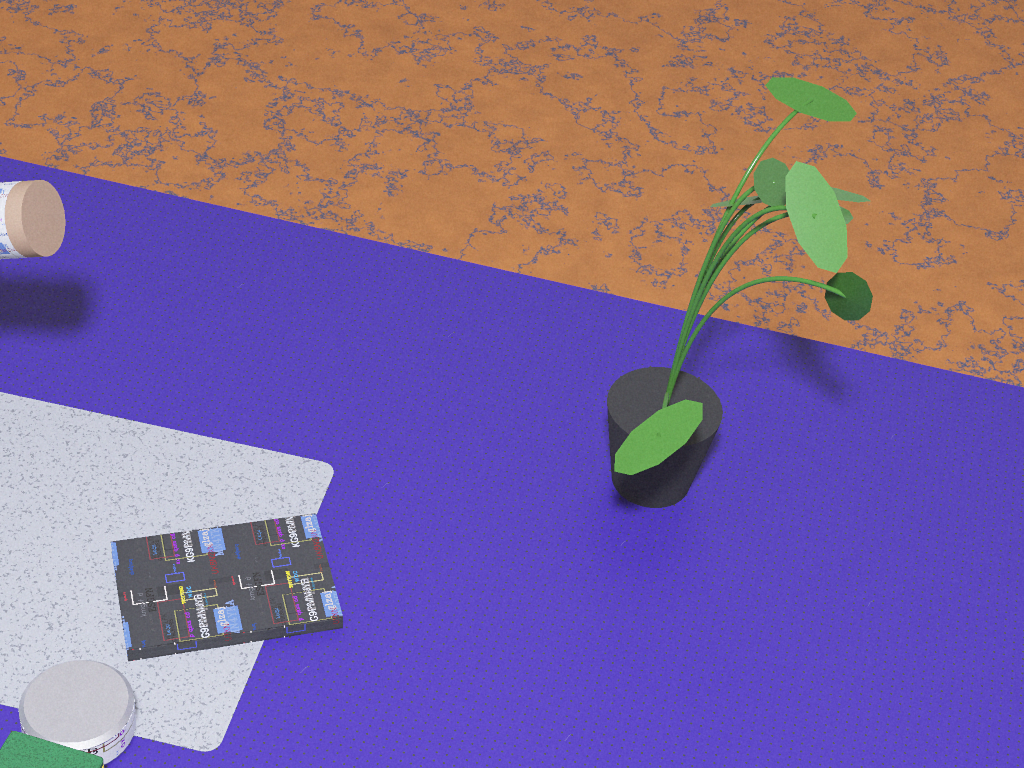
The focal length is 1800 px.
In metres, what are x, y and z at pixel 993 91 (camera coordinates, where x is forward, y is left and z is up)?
(3.754, -1.006, 0.611)

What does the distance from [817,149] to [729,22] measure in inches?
18.81

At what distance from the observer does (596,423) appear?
66.09 inches

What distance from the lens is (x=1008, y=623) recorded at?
1538mm

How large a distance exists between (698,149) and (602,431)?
192.0cm

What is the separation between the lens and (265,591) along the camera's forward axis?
1.476m

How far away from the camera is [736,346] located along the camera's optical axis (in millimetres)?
1778

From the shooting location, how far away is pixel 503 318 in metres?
1.780

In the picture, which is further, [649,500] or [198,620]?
[649,500]

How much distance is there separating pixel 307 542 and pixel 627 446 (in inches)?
11.32

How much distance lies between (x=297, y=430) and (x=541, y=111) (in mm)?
2019

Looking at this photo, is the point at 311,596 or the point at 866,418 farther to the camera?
the point at 866,418

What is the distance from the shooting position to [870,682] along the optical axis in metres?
1.477

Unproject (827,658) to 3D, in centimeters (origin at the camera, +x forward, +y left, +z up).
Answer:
(149.2, -26.2, -22.8)

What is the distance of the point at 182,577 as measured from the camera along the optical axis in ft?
4.853

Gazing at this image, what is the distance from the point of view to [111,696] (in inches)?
53.47
